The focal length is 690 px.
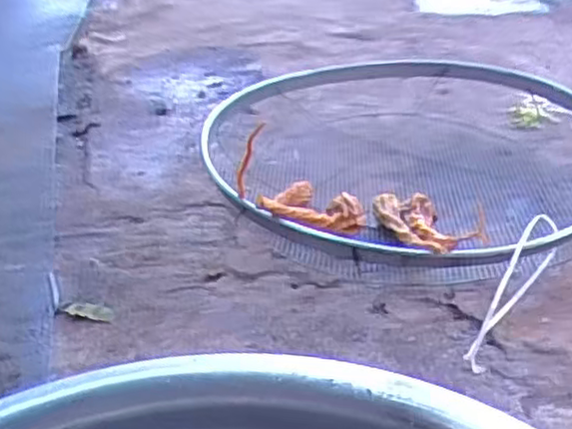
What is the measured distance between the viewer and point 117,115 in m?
1.262

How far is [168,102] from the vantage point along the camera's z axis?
131.0 cm

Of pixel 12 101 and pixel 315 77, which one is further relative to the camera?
pixel 12 101

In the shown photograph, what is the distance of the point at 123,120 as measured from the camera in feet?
4.058

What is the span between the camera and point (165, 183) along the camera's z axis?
3.357 feet

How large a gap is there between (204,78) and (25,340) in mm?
798

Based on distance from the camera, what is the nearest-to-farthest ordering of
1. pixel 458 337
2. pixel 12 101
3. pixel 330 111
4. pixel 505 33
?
pixel 458 337 → pixel 330 111 → pixel 12 101 → pixel 505 33

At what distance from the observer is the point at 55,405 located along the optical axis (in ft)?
1.465

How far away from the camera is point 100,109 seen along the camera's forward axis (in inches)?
50.63

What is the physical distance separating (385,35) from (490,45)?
0.927 ft

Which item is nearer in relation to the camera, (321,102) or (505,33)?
(321,102)

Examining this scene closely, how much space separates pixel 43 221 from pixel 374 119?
1.779 ft

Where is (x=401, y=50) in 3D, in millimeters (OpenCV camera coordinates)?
(252, -357, 1498)

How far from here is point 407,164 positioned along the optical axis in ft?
3.307

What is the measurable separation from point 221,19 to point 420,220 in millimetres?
1202

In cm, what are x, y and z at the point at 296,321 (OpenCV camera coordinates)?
(1.1, 11.1, 71.7)

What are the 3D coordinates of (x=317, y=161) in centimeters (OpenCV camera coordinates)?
(4.8, -8.0, 103.3)

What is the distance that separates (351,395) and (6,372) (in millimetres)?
417

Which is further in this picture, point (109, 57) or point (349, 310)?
point (109, 57)

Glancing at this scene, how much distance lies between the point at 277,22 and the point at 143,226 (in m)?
0.990

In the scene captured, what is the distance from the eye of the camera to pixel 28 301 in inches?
31.36

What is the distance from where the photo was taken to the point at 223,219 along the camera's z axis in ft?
3.005

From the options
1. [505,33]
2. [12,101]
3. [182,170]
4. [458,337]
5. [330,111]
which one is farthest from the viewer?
[505,33]
